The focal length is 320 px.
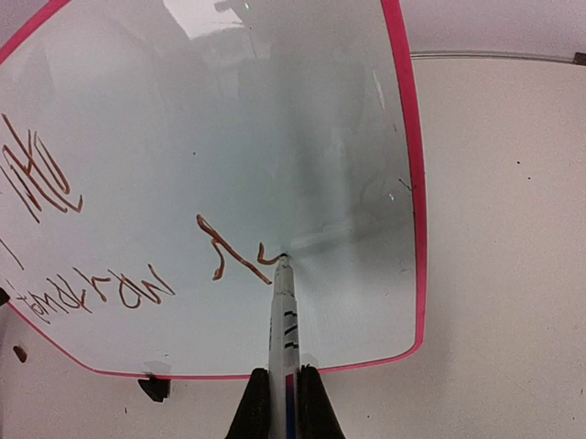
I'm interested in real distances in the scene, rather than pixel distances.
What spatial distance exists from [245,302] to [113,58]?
0.14m

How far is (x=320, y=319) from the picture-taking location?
17.8 cm

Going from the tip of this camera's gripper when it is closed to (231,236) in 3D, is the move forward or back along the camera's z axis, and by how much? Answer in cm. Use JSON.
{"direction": "forward", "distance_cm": 4.8}

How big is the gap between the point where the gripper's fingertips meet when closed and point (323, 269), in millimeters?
66

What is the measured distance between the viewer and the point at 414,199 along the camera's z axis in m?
0.12

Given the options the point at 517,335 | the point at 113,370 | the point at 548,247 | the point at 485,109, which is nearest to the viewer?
the point at 517,335

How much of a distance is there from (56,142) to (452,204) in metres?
0.32

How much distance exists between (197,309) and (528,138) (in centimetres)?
38.1

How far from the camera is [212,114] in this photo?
0.349 ft

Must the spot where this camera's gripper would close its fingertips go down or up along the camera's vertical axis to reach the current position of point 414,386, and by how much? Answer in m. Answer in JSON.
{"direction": "down", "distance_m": 0.084}

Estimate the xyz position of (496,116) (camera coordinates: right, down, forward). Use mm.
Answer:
(256, -126, 310)

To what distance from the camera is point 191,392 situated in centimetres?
26.8

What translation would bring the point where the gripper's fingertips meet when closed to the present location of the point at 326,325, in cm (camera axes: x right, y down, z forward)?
(2.2, 1.2, 8.8)

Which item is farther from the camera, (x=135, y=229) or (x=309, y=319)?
(x=309, y=319)

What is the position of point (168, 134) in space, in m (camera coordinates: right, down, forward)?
(-0.044, -0.032, 0.112)

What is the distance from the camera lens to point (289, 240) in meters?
0.14

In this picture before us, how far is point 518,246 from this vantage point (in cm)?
23.9

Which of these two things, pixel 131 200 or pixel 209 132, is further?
pixel 131 200

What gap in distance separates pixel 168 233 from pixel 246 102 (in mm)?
75

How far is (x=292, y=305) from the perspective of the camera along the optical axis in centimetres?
11.9

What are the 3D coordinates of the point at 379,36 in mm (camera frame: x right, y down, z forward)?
(29, -58, 85)

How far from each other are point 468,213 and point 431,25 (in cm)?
30.2

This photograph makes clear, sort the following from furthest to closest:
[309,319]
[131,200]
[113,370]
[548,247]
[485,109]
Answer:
1. [485,109]
2. [113,370]
3. [548,247]
4. [309,319]
5. [131,200]

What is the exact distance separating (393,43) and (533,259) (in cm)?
25.9

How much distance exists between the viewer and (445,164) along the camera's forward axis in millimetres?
304

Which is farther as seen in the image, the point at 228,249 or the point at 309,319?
the point at 309,319

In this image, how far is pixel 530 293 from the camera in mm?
217
